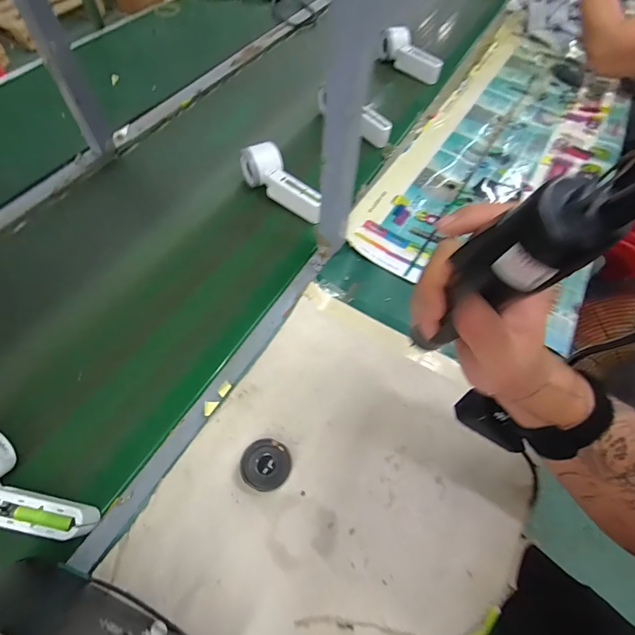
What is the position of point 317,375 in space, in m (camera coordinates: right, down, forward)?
(0.000, 0.068, 0.428)

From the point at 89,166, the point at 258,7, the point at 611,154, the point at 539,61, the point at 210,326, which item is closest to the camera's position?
the point at 210,326

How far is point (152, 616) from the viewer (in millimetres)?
308

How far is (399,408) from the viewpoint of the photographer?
0.42 metres

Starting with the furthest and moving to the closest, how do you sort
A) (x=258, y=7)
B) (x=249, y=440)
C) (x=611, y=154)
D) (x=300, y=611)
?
(x=258, y=7)
(x=611, y=154)
(x=249, y=440)
(x=300, y=611)

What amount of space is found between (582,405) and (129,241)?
29.08 inches

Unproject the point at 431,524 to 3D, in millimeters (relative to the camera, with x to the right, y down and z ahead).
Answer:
(112, 203, 357)

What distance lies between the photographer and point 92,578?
31.0 cm

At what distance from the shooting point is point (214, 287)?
17.83 inches

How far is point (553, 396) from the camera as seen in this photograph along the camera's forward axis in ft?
0.85

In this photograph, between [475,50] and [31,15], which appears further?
[475,50]

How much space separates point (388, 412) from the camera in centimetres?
41.5

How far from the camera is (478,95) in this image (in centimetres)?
79.4

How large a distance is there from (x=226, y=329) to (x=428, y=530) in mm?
310

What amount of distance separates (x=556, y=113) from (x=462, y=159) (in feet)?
0.95

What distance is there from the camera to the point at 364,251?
20.76 inches

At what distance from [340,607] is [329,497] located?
0.09m

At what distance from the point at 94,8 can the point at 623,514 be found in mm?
1839

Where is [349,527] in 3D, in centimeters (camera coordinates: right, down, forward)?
(3.2, 20.4, 35.4)

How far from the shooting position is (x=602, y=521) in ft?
1.01

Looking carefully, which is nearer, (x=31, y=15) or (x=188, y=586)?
(x=188, y=586)

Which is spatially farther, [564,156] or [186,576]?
[564,156]

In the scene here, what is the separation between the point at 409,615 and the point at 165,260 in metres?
0.53
